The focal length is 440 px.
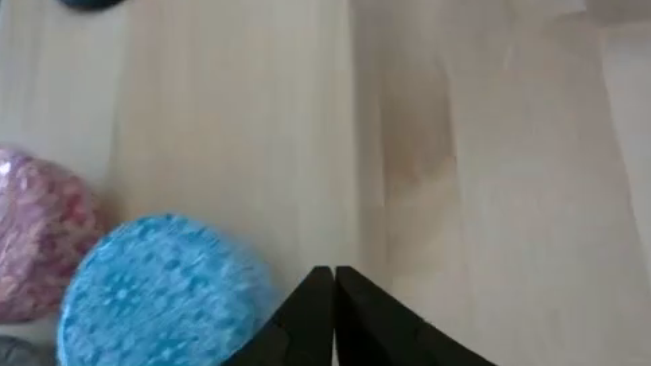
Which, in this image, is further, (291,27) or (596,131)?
(596,131)

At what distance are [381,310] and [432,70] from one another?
0.270 metres

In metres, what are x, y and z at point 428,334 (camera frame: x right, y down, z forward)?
(0.016, 0.024, 0.070)

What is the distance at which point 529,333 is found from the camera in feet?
0.836

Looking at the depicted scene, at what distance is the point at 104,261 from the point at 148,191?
51 mm

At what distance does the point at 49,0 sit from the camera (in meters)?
0.219

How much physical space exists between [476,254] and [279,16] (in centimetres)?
18.5

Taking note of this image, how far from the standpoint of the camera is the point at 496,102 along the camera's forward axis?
11.91 inches

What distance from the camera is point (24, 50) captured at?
0.212 metres

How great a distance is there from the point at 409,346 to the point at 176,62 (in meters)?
0.161

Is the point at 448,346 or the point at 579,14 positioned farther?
the point at 579,14

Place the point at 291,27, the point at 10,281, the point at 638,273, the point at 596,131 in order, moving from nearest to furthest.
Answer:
the point at 10,281, the point at 291,27, the point at 638,273, the point at 596,131

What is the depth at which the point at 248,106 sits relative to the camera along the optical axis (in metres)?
0.169

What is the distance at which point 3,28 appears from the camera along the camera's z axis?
22.1cm

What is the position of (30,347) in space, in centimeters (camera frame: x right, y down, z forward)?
(-10.5, 5.9, 14.3)

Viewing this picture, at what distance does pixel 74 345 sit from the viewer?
0.114m

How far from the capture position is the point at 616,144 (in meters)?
0.277

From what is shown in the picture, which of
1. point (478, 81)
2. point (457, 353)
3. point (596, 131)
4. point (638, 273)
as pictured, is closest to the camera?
point (457, 353)

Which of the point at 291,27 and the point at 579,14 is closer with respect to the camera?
the point at 291,27

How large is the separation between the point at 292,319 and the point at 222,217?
0.293 feet

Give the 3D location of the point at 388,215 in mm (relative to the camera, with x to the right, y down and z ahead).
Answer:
(41, 22, 295)

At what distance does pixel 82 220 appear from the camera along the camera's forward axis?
0.147 metres

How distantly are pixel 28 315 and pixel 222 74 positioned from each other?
11.4 cm
